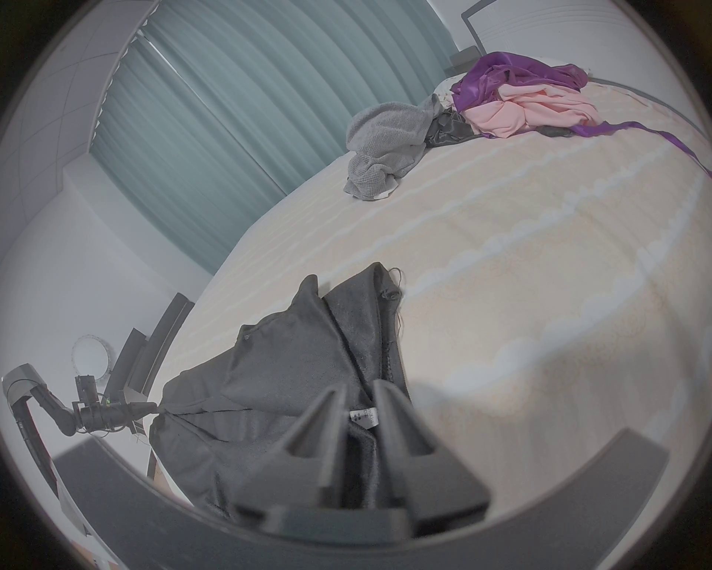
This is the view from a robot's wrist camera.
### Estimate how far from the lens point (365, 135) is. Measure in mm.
266

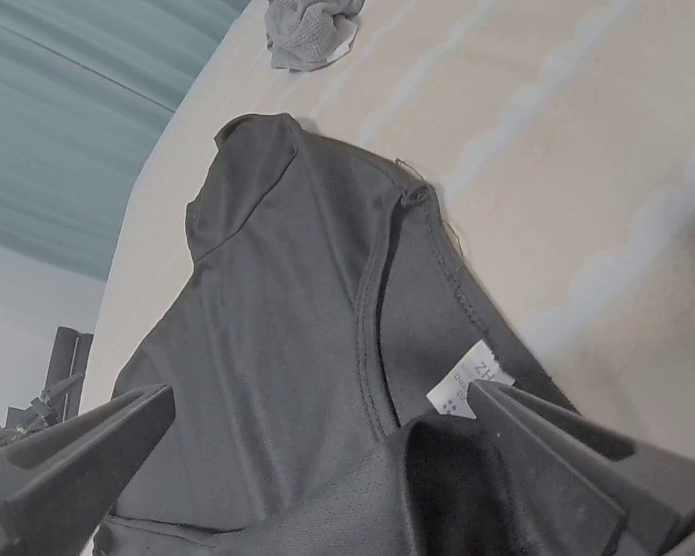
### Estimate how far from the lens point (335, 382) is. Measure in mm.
155

